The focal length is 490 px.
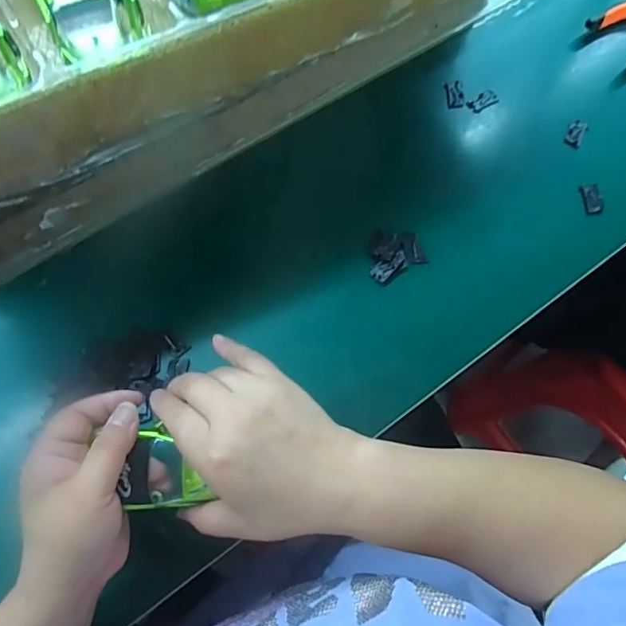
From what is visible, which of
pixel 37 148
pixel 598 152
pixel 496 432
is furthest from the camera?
pixel 496 432

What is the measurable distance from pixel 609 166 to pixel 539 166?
0.225 ft

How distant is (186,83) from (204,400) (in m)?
0.194

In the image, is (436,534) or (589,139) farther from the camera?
(589,139)

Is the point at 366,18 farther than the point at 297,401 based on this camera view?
Yes

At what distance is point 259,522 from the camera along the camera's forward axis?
0.951ft

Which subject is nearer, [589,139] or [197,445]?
[197,445]

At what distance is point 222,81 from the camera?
31.3 cm

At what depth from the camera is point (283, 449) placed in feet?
0.918

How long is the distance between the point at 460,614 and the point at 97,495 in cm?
20.6

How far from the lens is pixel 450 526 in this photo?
0.286 meters

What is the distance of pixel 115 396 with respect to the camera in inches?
12.71

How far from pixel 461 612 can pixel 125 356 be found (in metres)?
0.309

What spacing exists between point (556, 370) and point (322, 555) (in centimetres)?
66.3

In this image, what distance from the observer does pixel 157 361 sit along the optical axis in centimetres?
40.9

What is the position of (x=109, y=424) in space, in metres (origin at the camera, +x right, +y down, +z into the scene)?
(-0.131, 0.072, 0.304)

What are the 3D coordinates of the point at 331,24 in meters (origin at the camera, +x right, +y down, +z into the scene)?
(0.011, -0.187, 0.330)

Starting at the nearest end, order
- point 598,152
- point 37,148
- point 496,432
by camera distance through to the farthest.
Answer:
point 37,148
point 598,152
point 496,432

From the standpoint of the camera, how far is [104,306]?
0.443 meters

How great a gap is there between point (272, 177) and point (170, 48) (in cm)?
23.7

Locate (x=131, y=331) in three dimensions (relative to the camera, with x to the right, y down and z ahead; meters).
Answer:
(-0.163, 0.017, 0.428)

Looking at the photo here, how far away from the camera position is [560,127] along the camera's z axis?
555mm

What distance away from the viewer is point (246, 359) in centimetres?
32.9
